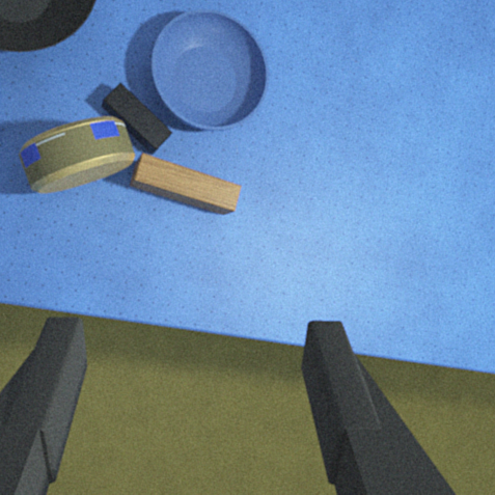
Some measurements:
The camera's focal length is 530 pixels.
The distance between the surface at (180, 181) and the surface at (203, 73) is 5 inches.
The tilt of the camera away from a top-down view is 20 degrees.
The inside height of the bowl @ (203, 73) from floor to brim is 1 inch.
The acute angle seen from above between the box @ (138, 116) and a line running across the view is 41 degrees.
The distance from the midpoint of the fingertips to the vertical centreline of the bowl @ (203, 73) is 9 inches.
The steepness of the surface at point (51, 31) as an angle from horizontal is 42 degrees.
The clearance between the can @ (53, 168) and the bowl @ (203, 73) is 2 inches.
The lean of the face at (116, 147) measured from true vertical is 53 degrees.
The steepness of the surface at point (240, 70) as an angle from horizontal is 29 degrees.
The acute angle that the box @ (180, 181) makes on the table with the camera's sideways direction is 15 degrees.
